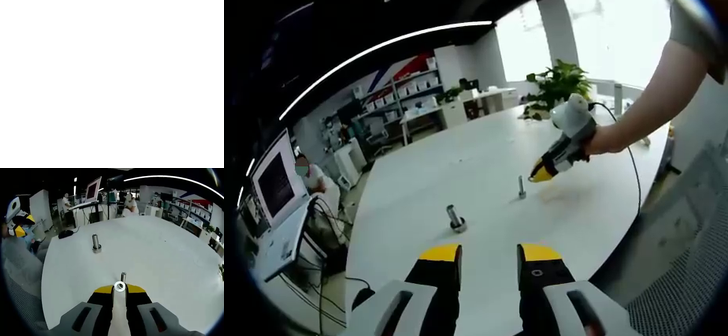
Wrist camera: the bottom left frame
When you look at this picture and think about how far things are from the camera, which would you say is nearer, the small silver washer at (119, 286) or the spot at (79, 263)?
The closer one is the small silver washer at (119, 286).
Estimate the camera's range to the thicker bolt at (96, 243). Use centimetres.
Maybe 27.2 centimetres.
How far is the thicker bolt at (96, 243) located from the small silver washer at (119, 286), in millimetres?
187 millimetres
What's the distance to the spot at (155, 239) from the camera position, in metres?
0.353 metres, roughly.
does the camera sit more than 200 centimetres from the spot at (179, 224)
Yes
